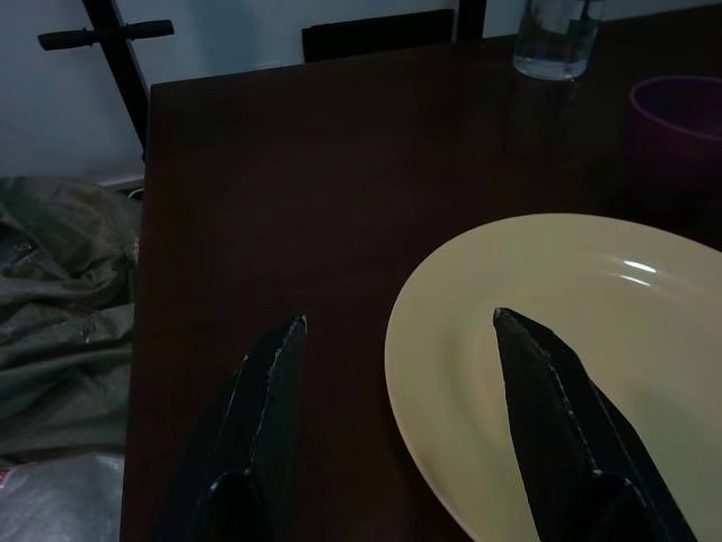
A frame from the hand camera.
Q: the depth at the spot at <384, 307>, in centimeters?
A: about 23.4 centimeters
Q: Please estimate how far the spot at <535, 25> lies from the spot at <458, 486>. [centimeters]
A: about 45.3 centimeters
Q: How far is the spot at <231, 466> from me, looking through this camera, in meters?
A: about 0.064 meters
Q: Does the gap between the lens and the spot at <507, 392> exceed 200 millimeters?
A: no
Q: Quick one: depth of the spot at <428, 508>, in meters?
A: about 0.162 meters
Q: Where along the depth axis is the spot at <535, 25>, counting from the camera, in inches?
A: about 17.7 inches
